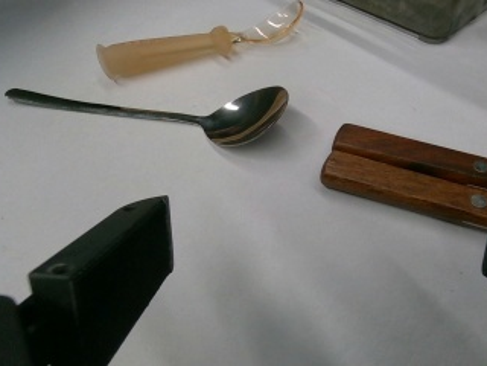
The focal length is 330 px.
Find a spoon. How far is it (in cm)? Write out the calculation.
Position in the image: (128, 58)
Opposite edges: (101, 64), (300, 19)
Apparent span = sqrt((300 - 101)^2 + (64 - 19)^2) = 204 px
True span ≈ 12.5 cm
Distance from the camera = focal length * true span / apparent span = 330 * 12.5 / 204 = 20.2 cm
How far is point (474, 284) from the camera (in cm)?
11.5
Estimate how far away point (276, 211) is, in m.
0.139
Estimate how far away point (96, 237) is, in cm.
6.5
